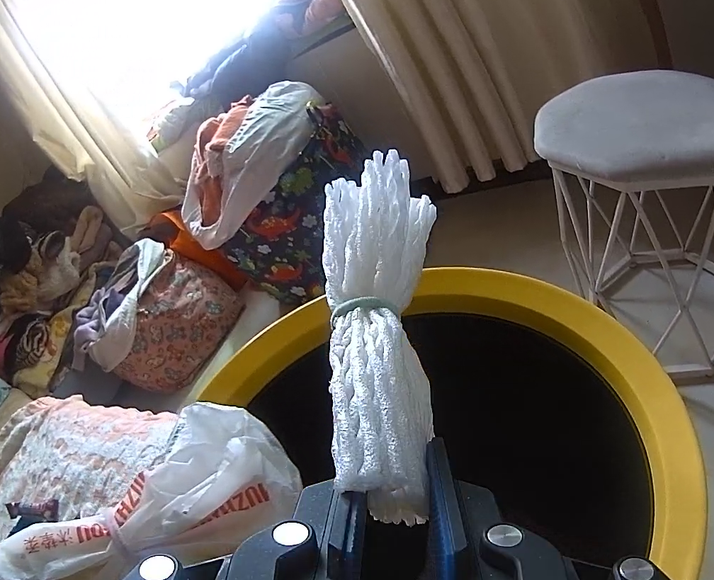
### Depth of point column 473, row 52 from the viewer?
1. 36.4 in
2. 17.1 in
1

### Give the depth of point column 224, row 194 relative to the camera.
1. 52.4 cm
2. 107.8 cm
2

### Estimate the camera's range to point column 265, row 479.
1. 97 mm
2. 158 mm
2

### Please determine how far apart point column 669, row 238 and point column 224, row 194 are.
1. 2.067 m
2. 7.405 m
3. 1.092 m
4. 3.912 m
3

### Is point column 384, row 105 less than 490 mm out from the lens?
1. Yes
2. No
2

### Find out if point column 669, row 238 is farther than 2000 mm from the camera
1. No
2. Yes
1

